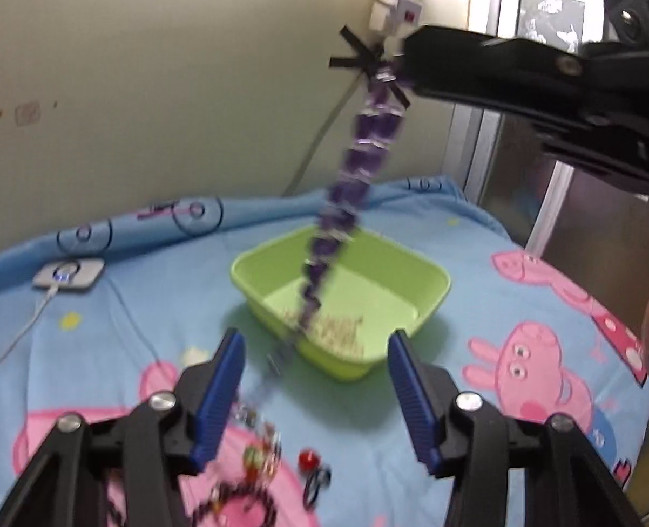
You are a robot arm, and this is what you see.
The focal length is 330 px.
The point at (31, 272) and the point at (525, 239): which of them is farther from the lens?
point at (525, 239)
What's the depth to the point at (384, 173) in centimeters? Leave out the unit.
60.6
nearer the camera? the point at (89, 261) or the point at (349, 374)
point at (349, 374)
